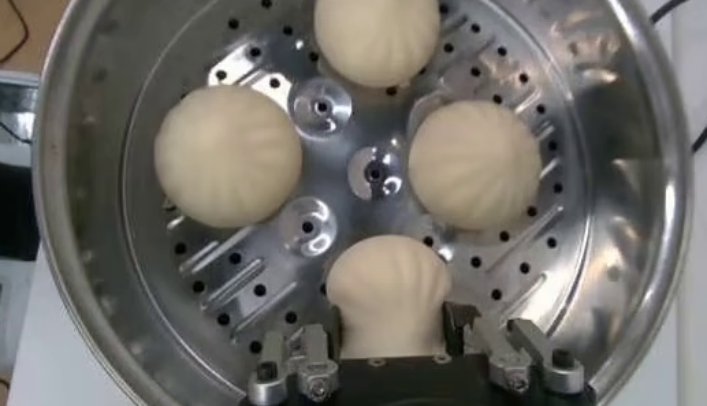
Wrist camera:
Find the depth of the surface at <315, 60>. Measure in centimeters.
Around 26.2 cm.
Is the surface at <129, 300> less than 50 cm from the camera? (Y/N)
Y
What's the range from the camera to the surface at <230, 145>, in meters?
I'd say 0.212 m.
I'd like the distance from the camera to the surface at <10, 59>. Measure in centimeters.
Roughly 112.7 cm.
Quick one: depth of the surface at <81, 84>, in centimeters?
It's roughly 20.7 cm from the lens.
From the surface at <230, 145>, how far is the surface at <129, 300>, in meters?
roughly 0.100 m
